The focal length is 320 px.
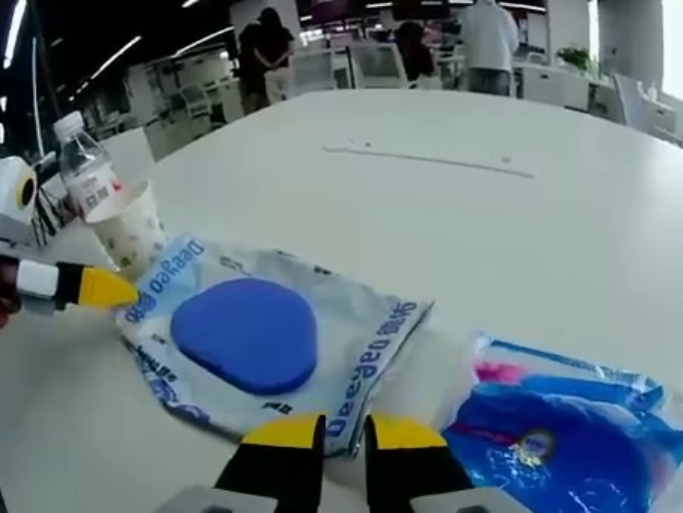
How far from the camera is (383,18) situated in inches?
104.21

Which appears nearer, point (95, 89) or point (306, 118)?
point (306, 118)

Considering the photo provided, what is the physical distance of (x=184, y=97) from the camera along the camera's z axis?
404.3 centimetres

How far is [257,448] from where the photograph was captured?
3.21 inches

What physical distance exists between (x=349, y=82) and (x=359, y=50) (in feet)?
1.60

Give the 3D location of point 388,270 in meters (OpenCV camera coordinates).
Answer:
(0.033, 0.010, 0.225)

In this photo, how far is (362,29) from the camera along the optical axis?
2.76 meters

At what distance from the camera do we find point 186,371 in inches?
6.58

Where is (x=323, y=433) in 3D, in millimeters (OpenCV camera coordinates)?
(-6, 59, 96)

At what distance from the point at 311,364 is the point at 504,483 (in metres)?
0.11

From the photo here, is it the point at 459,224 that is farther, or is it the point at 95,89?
the point at 95,89

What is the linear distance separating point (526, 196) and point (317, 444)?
0.31m

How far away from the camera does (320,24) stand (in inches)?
110.80

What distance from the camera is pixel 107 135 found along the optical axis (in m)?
3.81

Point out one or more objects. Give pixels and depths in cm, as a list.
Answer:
- thin strip (421, 159): 38.7 cm
- wipes pack (245, 338): 17.6 cm
- bottle (85, 180): 22.1 cm
- white table (567, 225): 24.1 cm
- blue tissue pack (567, 451): 9.2 cm

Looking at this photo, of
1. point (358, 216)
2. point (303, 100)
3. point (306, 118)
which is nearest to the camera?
point (358, 216)

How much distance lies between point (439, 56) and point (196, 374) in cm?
338.6

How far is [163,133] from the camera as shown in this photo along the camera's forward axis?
3.97 m
